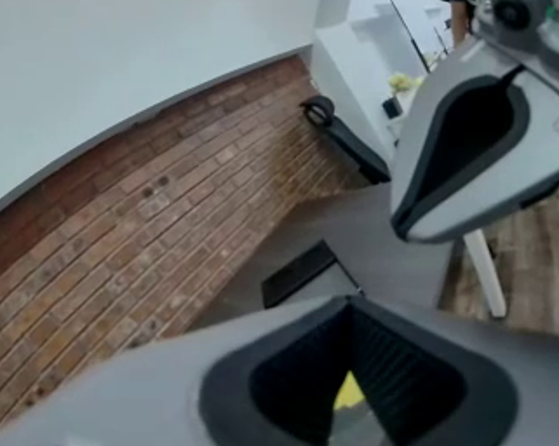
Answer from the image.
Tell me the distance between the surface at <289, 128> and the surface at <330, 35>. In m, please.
0.632
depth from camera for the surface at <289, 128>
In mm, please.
1311
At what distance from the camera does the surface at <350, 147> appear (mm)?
1030
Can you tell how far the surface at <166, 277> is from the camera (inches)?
37.6
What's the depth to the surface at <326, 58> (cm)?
127.8
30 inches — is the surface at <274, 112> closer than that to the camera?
no
